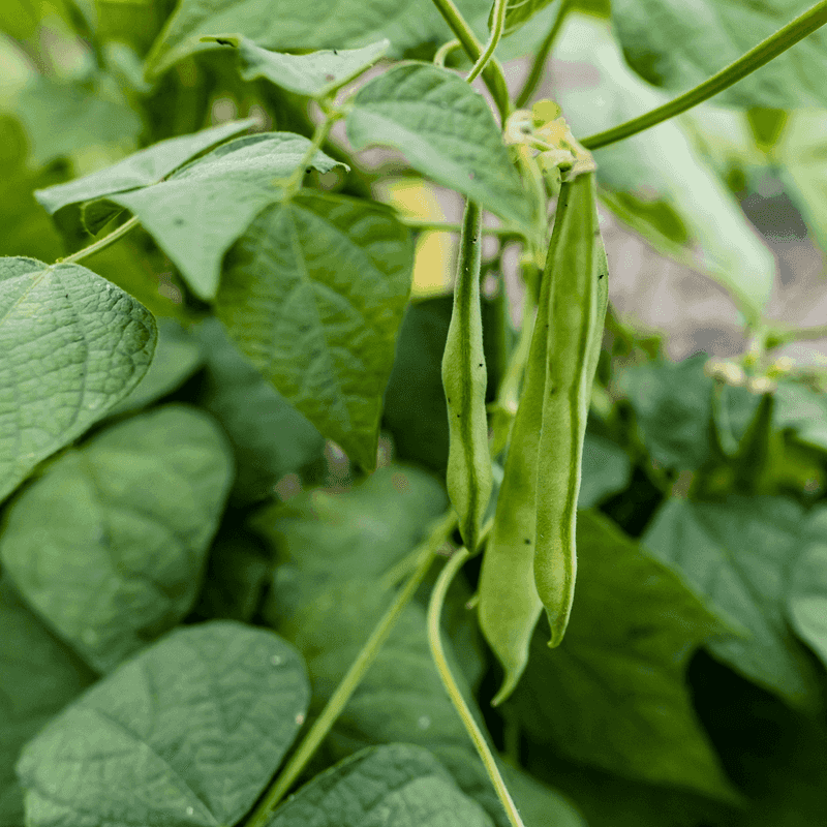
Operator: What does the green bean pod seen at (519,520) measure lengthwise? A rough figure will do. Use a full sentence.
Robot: The estimated length of the green bean pod seen at (519,520) is 107 millimeters.
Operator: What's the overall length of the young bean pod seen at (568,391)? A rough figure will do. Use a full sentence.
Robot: The overall length of the young bean pod seen at (568,391) works out to 96 millimeters.
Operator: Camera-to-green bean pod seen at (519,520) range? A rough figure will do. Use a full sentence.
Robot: The range from the camera to the green bean pod seen at (519,520) is 235 millimeters.
